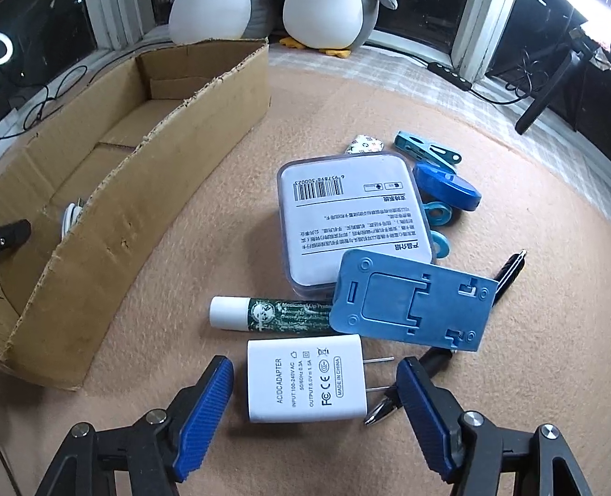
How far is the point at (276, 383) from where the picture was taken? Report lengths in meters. 0.099 m
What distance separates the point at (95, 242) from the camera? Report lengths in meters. 0.097 m
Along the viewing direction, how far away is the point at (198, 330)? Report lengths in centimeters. 13.0 cm
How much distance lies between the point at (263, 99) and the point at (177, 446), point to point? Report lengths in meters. 0.226 m
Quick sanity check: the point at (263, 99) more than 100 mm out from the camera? Yes
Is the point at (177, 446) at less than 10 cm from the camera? Yes
